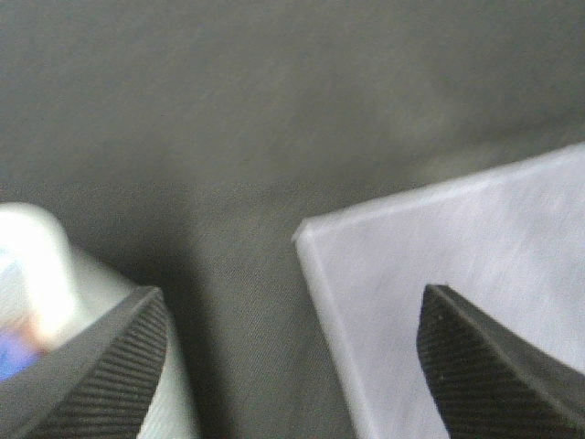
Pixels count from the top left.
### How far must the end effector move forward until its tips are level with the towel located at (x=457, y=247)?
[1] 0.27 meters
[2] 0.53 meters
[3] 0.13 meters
1

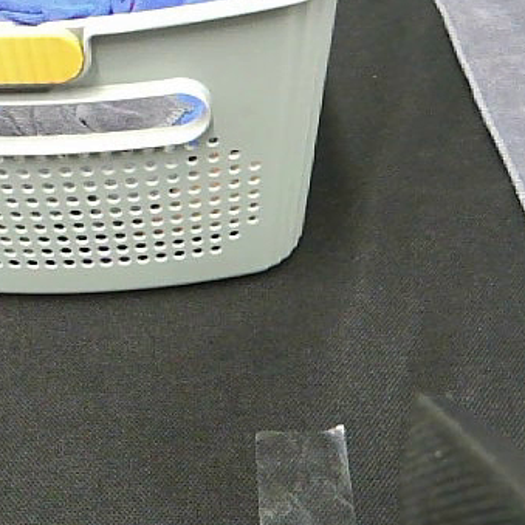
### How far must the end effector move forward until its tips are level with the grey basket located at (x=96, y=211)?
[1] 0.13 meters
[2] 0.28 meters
2

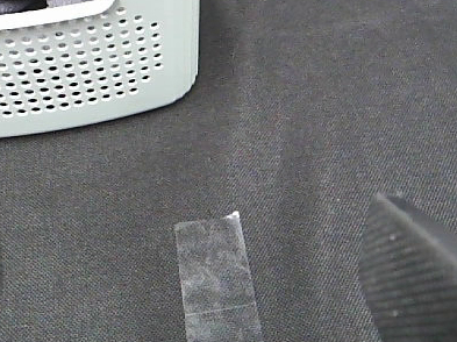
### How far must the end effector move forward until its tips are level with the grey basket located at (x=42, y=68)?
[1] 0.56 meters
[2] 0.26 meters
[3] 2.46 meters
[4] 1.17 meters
2

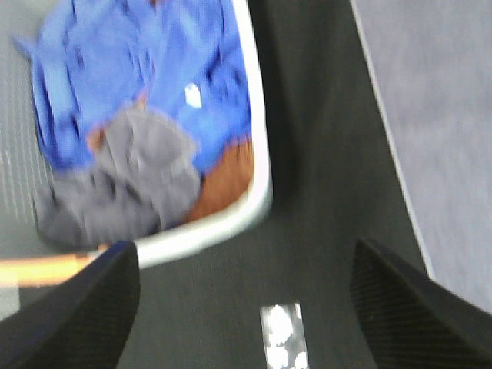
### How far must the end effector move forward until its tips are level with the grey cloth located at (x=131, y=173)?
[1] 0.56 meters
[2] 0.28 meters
2

